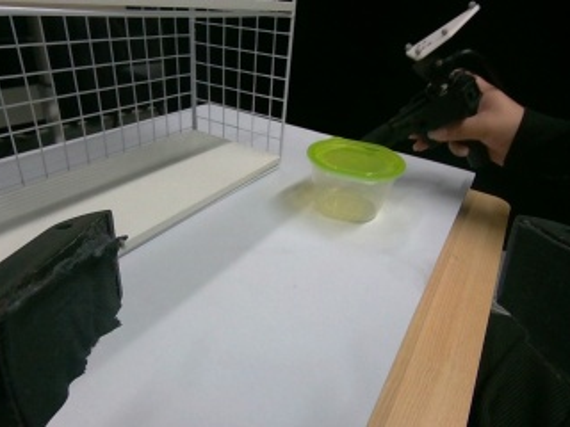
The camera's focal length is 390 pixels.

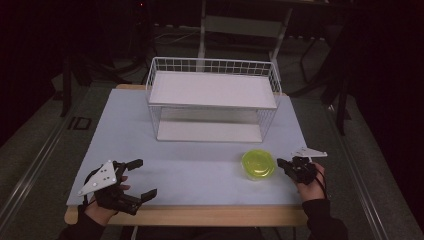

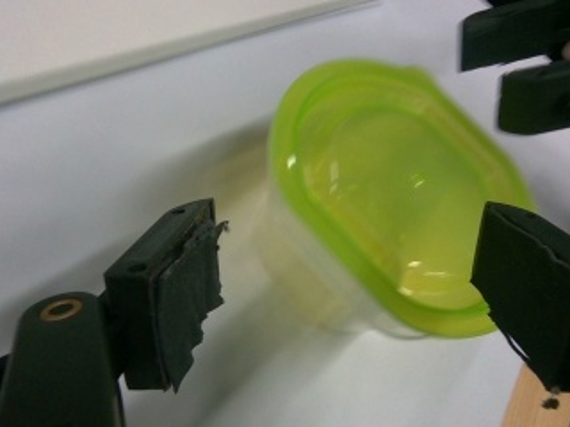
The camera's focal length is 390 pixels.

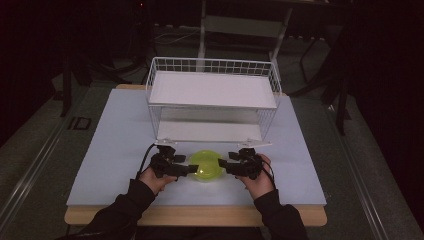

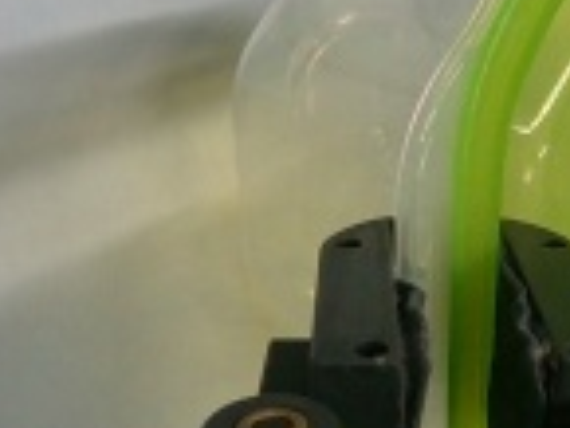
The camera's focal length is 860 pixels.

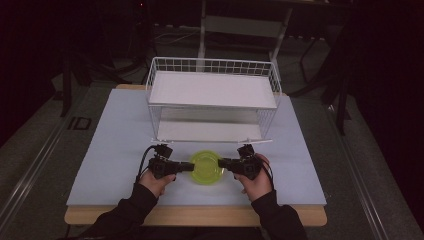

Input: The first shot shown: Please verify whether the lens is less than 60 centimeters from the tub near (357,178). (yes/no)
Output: Yes
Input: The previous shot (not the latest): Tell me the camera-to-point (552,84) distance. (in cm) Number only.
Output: 13.9
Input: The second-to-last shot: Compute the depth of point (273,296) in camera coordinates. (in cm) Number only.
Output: 16.8
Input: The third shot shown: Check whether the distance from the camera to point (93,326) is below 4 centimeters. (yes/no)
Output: No
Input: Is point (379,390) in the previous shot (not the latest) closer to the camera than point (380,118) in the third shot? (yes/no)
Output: Yes
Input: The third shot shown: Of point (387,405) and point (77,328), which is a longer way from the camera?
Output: point (387,405)
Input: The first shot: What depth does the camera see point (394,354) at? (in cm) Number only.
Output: 26.9
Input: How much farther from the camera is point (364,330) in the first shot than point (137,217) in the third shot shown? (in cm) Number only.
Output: 13.6
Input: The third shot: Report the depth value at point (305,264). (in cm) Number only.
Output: 16.7
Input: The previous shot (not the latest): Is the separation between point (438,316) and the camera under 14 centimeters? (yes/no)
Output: Yes
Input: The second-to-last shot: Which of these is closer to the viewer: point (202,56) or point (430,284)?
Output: point (430,284)
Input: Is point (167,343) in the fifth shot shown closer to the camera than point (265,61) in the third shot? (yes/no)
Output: Yes
